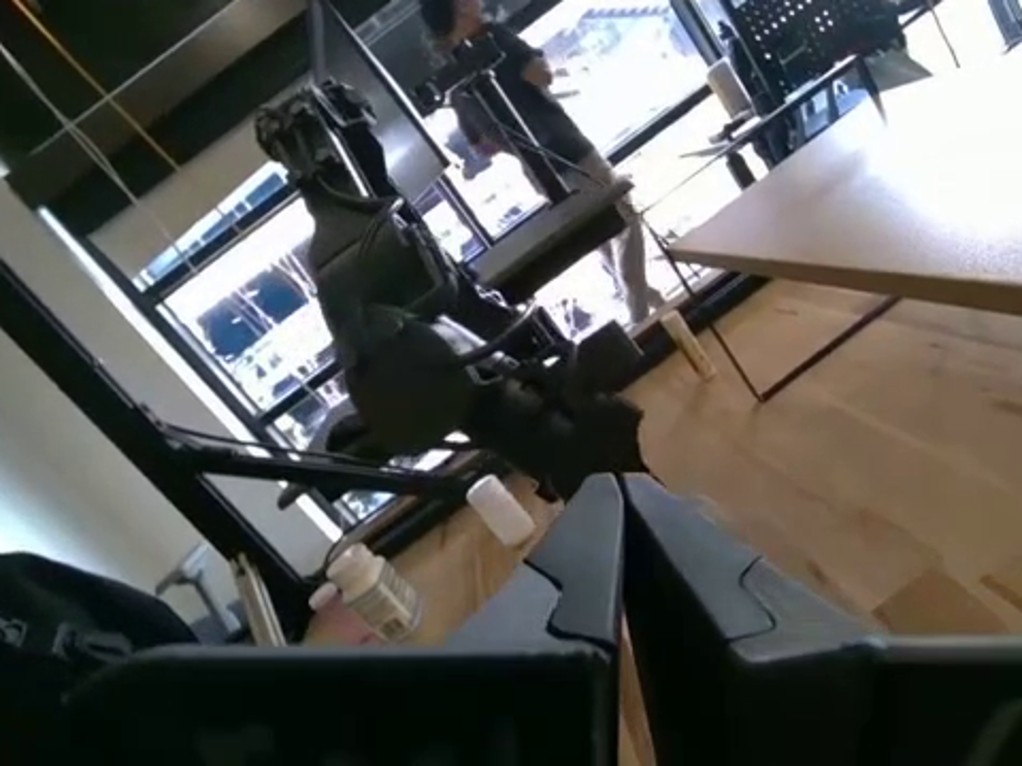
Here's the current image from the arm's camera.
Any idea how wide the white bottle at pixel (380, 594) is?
44 mm
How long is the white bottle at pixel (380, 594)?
89 mm
